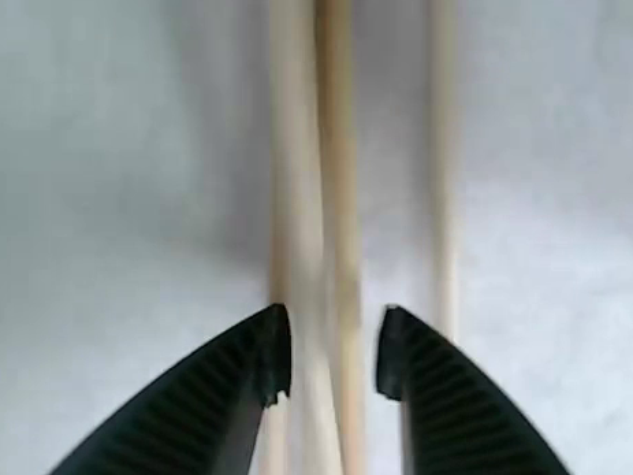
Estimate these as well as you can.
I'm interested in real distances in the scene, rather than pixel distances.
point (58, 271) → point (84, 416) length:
3.5 centimeters.
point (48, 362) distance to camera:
14.2 centimeters.
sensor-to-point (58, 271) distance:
13.9 centimeters.
